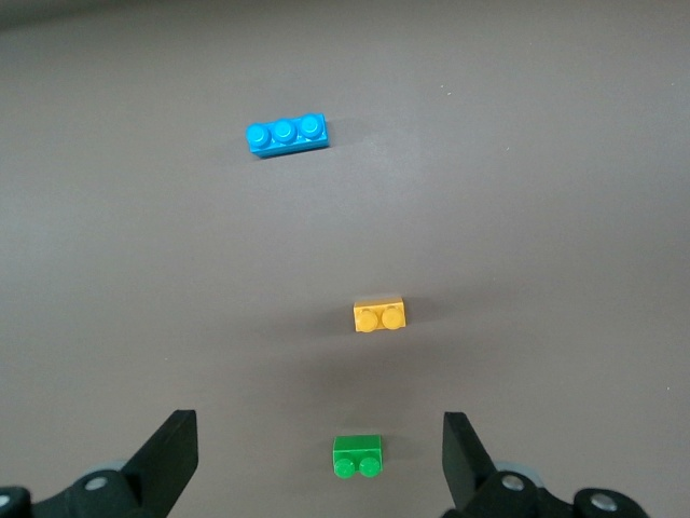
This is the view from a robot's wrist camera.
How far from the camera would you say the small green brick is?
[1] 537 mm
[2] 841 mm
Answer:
1
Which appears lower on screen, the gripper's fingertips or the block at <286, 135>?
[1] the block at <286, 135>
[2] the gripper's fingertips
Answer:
2
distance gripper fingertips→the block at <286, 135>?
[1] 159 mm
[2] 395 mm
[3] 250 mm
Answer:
2
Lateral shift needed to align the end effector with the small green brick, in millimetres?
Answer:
Right 20 mm
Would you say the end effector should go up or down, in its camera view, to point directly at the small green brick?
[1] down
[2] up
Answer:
1
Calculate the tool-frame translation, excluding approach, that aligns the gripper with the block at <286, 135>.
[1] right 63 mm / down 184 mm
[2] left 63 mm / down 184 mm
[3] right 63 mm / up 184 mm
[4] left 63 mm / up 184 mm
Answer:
4
